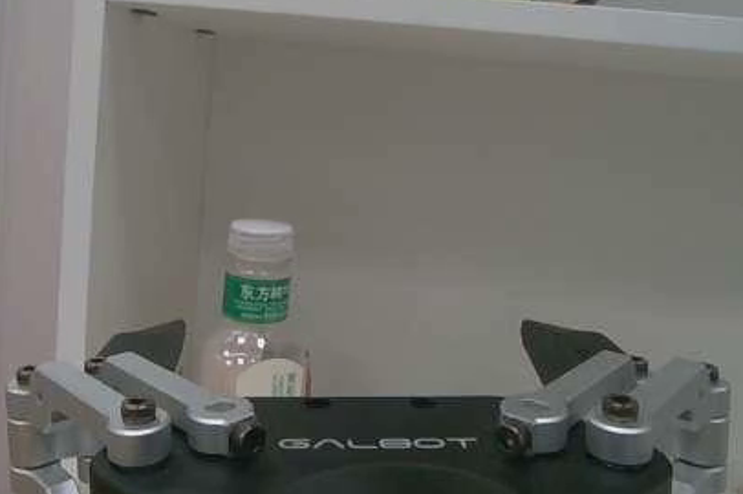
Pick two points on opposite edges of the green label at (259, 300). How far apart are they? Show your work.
Physical size ≈ 3.8 cm
Edges: (223, 298), (287, 302)
Size in pixels = √((287 - 223)² + (302 - 298)²) = 64 px
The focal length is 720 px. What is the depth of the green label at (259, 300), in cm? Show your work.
Depth = focal length × physical size / size in pixels = 720 × 3.8 / 64 = 42.8 cm
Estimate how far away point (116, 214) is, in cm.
45.3
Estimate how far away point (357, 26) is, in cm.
41.6
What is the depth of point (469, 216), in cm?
62.6
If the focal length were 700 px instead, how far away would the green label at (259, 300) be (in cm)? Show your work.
Depth = focal length × physical size / size in pixels = 700 × 3.8 / 64 = 41.6 cm
